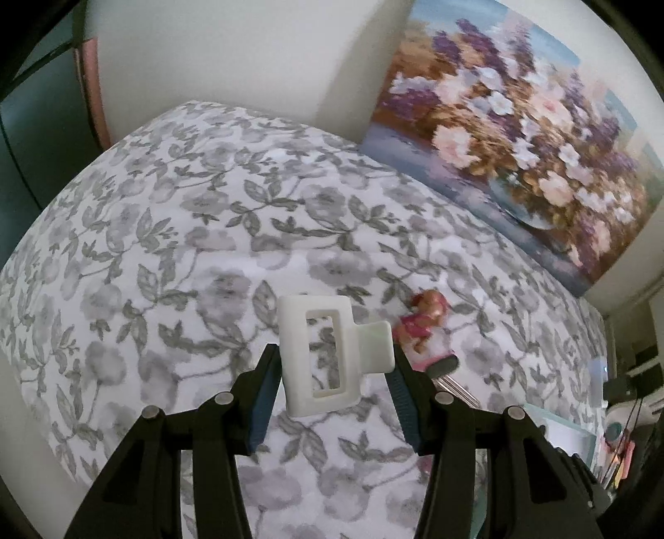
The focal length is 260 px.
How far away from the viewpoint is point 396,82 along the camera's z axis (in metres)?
0.316

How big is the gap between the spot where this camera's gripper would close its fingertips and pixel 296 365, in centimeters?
3.5

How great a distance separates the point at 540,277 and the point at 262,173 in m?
0.547

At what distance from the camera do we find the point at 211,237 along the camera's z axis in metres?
0.288

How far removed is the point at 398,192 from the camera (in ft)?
1.296

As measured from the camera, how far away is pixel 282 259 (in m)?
0.284

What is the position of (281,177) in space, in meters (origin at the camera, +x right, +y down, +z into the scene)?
(-0.076, -0.166, 0.363)

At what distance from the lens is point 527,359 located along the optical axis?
28.8cm

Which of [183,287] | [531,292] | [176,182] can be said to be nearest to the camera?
[183,287]

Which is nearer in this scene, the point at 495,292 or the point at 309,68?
the point at 495,292

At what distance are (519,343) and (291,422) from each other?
33.3 centimetres

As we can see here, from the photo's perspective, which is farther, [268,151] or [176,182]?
[268,151]

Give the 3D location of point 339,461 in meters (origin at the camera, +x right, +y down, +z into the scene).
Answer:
(0.008, 0.166, 0.199)

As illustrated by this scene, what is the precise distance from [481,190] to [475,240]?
9.9 cm

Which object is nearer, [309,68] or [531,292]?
[531,292]

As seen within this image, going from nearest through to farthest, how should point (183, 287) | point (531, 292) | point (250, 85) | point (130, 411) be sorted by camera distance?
point (130, 411), point (183, 287), point (531, 292), point (250, 85)

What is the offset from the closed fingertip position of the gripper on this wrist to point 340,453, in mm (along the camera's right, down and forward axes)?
(9, 124, 73)

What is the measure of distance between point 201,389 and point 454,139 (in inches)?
19.64

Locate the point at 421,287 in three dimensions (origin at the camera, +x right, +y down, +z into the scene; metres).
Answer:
(0.114, 0.003, 0.309)

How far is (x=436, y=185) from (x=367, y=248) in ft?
0.730

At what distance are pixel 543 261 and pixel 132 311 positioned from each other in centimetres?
69.1

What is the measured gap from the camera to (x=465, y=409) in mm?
66

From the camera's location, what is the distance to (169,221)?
288 mm

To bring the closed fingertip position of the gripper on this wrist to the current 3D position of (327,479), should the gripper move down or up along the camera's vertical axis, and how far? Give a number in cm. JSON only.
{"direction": "down", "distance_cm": 14.6}

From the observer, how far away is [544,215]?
1.114ft

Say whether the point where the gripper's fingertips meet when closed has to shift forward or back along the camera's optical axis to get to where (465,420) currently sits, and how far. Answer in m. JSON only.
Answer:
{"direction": "back", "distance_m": 0.069}

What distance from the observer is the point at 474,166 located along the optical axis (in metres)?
0.359
